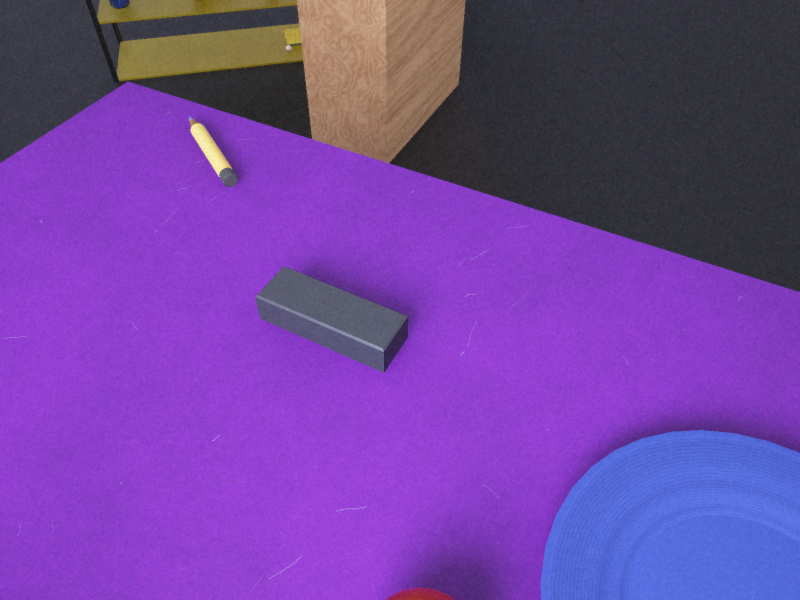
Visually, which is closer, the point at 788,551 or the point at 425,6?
the point at 788,551

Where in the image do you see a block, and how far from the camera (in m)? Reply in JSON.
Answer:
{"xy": [333, 318], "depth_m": 0.442}

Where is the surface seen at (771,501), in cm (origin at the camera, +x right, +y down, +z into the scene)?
(21.7, 11.8, 37.3)

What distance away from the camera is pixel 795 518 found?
0.37 m

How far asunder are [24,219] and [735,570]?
58.7 cm

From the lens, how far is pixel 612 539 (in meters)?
0.36

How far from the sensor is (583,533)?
355 mm

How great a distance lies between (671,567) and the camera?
0.35 m

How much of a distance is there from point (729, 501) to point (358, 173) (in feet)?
1.31

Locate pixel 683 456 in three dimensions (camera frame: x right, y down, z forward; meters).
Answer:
(0.171, 0.095, 0.386)

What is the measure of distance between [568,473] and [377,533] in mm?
123

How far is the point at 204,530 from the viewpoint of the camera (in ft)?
1.21

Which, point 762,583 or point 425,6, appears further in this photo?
point 425,6

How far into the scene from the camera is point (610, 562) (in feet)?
1.15

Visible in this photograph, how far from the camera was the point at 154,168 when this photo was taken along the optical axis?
599 millimetres

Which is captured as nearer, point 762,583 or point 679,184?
point 762,583

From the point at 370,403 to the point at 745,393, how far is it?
0.26m

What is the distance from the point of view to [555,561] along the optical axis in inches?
13.45
